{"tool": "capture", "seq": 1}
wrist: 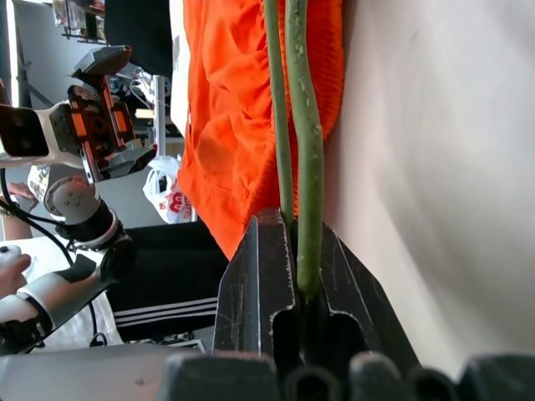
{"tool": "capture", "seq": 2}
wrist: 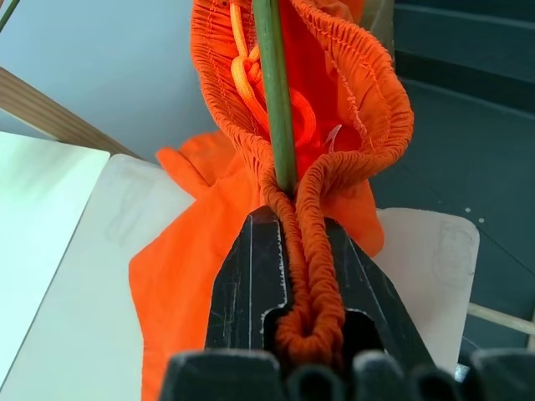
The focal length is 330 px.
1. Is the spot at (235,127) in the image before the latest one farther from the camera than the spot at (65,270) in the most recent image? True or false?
False
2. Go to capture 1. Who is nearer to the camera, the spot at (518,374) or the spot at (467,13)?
The spot at (518,374)
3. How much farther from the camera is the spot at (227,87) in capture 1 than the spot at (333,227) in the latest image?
151mm
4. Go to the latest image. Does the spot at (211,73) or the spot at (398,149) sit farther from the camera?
The spot at (211,73)
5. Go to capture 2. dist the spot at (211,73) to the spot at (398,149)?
82mm
